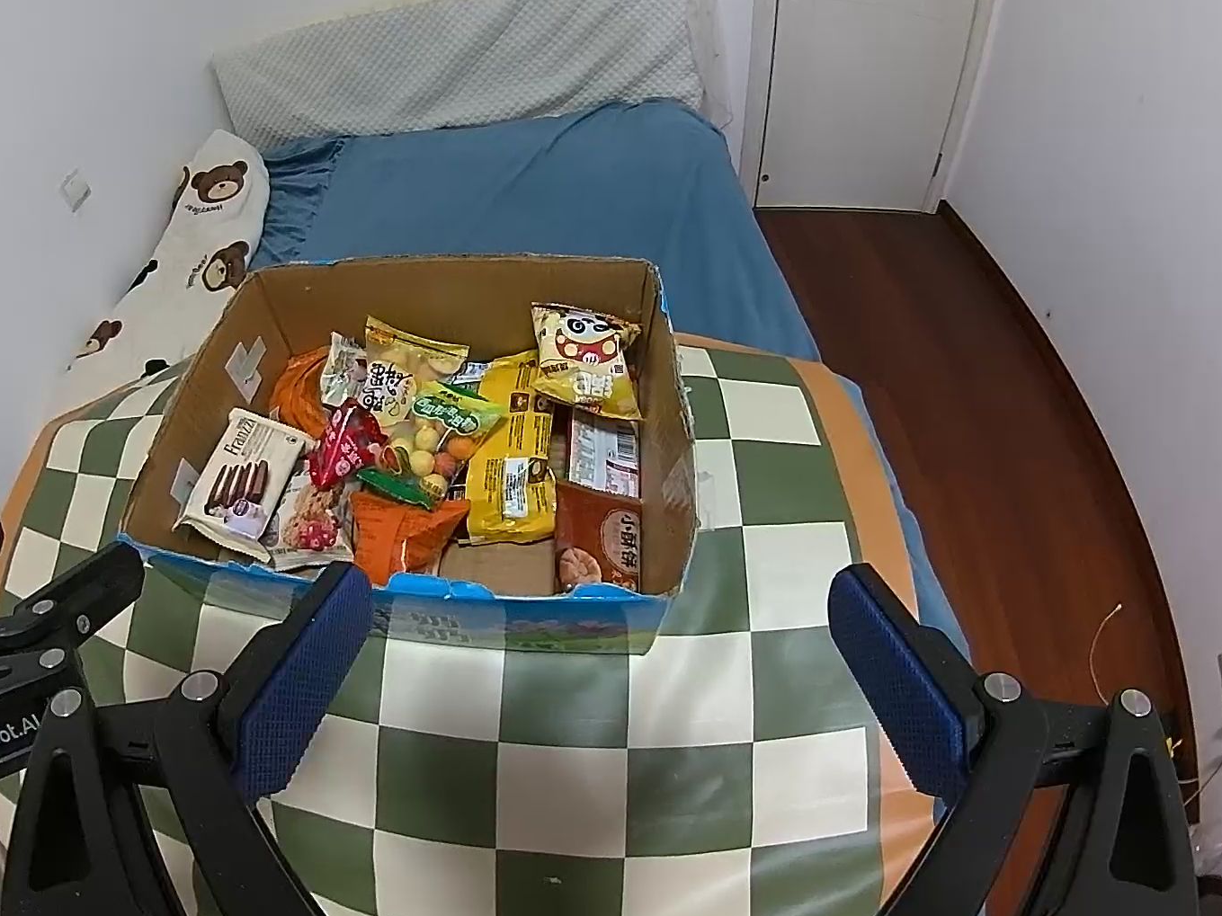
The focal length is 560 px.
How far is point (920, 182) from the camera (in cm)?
172.9
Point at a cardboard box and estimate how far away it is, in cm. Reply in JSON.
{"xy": [490, 594], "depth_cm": 22.8}
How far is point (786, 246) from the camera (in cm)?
169.9
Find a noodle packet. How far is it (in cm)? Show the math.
Location: (580, 343)
Endpoints: (539, 362), (625, 360)
Size in pixels = sqrt((625 - 539)**2 + (362 - 360)**2) = 86 px
Physical size ~ 5.7 cm
Distance = focal length * physical size / size in pixels = 560 * 5.7 / 86 = 37.1 cm
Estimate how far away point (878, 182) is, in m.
1.743
